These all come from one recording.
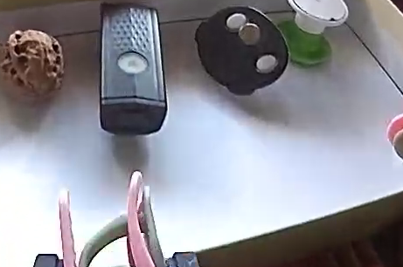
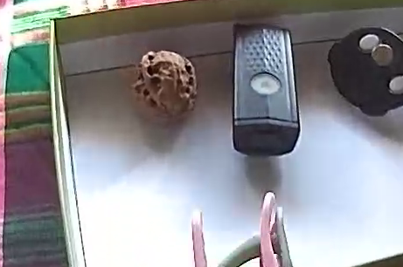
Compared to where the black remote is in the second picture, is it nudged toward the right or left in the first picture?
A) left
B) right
A)
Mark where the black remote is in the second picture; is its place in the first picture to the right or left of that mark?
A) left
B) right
A)
